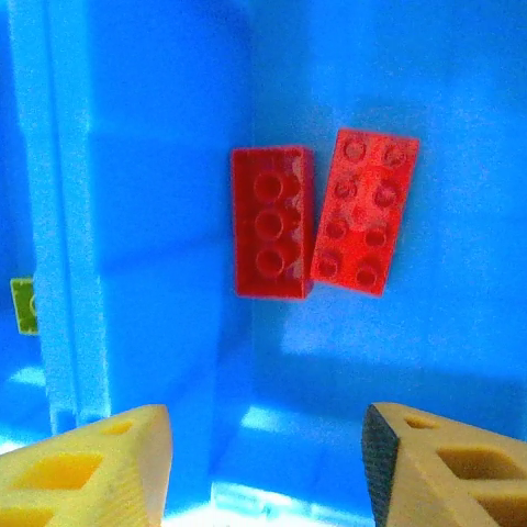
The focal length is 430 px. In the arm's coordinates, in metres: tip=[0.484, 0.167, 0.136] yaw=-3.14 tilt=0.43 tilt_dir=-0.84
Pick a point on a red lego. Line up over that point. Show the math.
Red lego: at (371, 164)
Spot straight below the gripper: (339, 305)
Error right in the image ~ 0.015 m
Error up in the image ~ 0.063 m
Image right, in the arm's axes = (cos(yaw), sin(yaw)) = (cos(-3.14), sin(-3.14)) = (-1.000, -0.002)
Image up, in the arm's axes = (-sin(yaw), cos(yaw)) = (0.002, -1.000)
Move = error right * image right + error up * image up = 0.015 * (-1.000, -0.002) + 0.063 * (0.002, -1.000) = (-0.015, -0.063) m
Goal = tip + move = (0.484, 0.167) + (-0.015, -0.063) = (0.469, 0.104) m
Length of the move = sqrt((-0.015)**2 + (-0.063)**2) = 0.065 m
Already lined up (within 0.02 m)? 0.065 >= 0.02, so no
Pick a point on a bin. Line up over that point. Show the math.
Bin: at (79, 126)
Spot straight below the gripper: (339, 305)
Error right in the image ~ -0.051 m
Error up in the image ~ 0.067 m
Image right, in the arm's axes = (cos(yaw), sin(yaw)) = (cos(-3.14), sin(-3.14)) = (-1.000, -0.002)
Image up, in the arm's axes = (-sin(yaw), cos(yaw)) = (0.002, -1.000)
Move = error right * image right + error up * image up = -0.051 * (-1.000, -0.002) + 0.067 * (0.002, -1.000) = (0.051, -0.067) m
Goal = tip + move = (0.484, 0.167) + (0.051, -0.067) = (0.535, 0.100) m
Length of the move = sqrt(0.051**2 + (-0.067)**2) = 0.084 m
Already lined up (within 0.02 m)? 0.084 >= 0.02, so no
